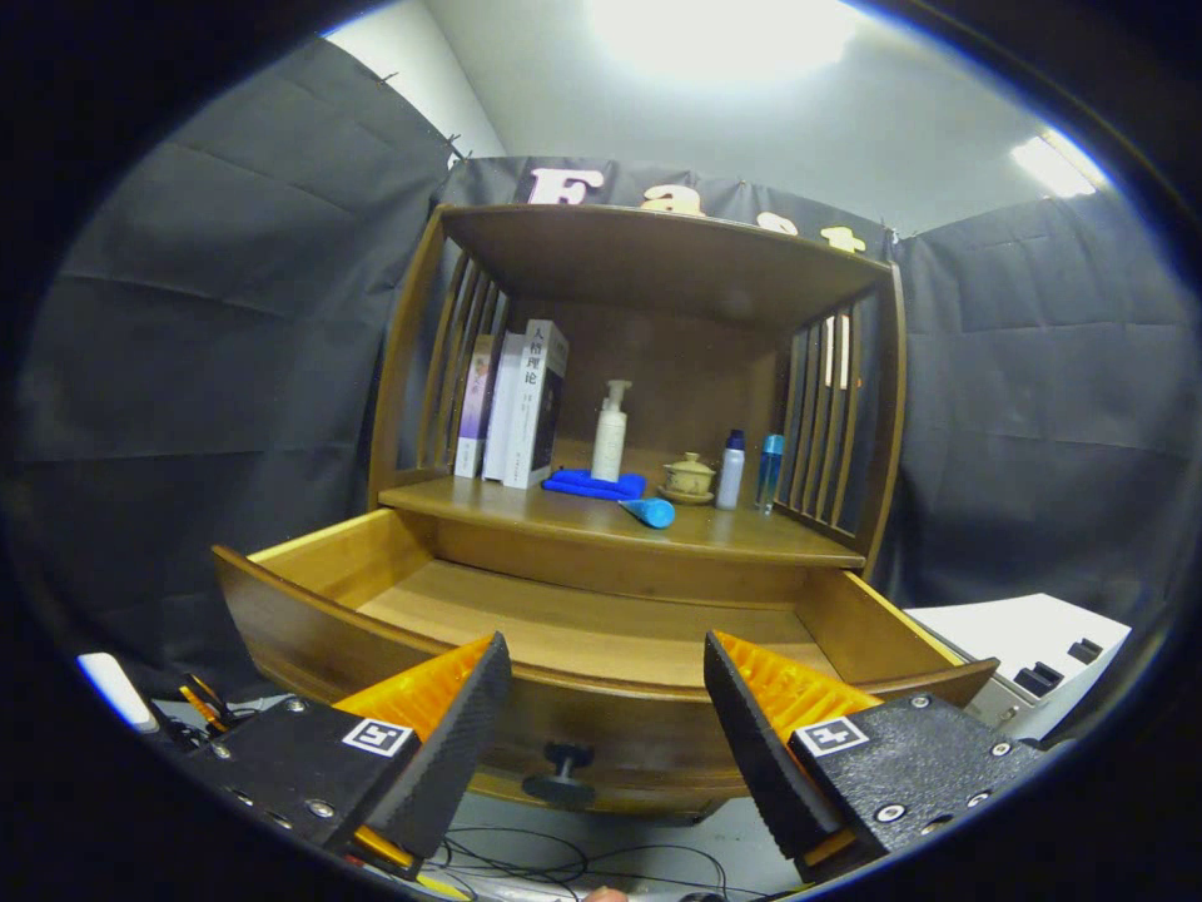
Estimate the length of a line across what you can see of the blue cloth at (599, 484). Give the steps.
True size ≈ 13.8 cm
Endpoints: (546, 481), (645, 488)
Size in pixels = √((645 - 546)² + (488 - 481)²) = 99 px
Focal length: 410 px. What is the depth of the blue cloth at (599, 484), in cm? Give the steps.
Distance = focal length × true size / size in pixels = 410 × 13.8 / 99 = 57.2 cm
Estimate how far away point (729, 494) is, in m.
0.583
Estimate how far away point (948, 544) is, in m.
0.820
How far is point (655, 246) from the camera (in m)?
0.416
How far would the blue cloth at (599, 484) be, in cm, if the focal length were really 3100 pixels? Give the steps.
Distance = focal length × true size / size in pixels = 3100 × 13.8 / 99 = 432.1 cm
